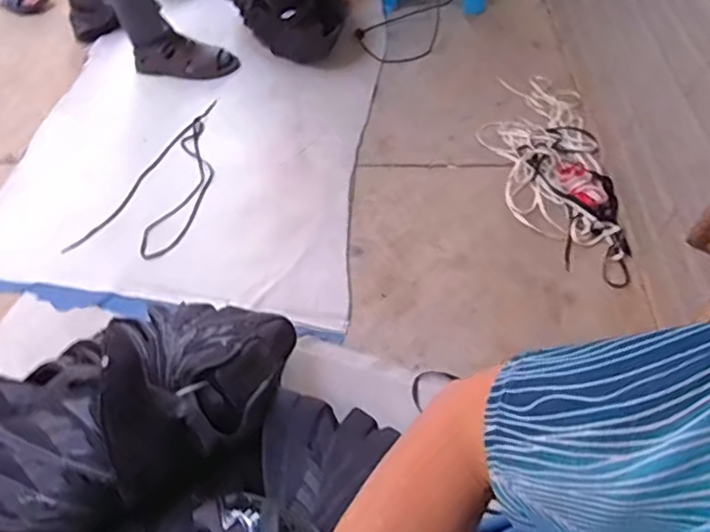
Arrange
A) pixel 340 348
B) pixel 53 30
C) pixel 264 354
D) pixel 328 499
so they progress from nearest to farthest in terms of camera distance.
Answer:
pixel 328 499 → pixel 264 354 → pixel 340 348 → pixel 53 30

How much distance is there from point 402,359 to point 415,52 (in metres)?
0.93

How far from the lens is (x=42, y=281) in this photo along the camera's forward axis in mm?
1116

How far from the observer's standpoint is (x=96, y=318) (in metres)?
1.04

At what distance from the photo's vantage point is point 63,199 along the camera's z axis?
123.1cm

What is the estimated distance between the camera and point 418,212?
4.097 ft

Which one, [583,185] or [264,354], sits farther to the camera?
[583,185]

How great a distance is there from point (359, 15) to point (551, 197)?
91.3cm

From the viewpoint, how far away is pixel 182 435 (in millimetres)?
675

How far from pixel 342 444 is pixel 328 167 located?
66.5 cm

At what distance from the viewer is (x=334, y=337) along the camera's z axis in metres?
1.06

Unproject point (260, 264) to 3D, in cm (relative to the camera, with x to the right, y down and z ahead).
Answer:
(-18.0, -0.5, 113.7)

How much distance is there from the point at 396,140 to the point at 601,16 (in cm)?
54.1

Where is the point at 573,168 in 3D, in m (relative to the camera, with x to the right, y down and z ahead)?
(0.457, -0.207, 1.315)

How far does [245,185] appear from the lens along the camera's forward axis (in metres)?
1.27

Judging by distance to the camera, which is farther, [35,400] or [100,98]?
[100,98]

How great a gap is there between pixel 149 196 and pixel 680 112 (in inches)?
39.05

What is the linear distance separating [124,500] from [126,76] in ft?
3.73

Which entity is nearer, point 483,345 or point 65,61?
point 483,345

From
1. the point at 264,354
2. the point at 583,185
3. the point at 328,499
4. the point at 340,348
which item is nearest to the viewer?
the point at 328,499

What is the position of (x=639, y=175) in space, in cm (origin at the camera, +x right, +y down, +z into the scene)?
(52.1, -17.0, 116.7)

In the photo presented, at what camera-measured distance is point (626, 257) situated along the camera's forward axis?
3.871ft

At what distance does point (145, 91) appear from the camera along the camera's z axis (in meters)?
1.44
